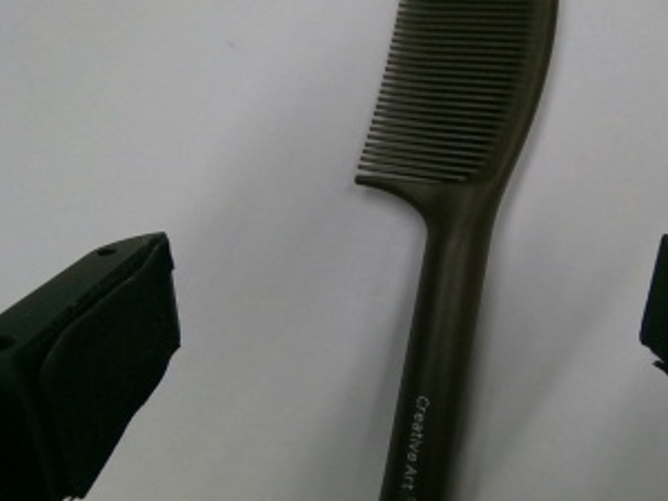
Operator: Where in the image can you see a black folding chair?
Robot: Not in the image
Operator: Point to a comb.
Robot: column 457, row 205
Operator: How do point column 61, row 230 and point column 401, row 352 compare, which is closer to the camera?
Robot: Point column 401, row 352
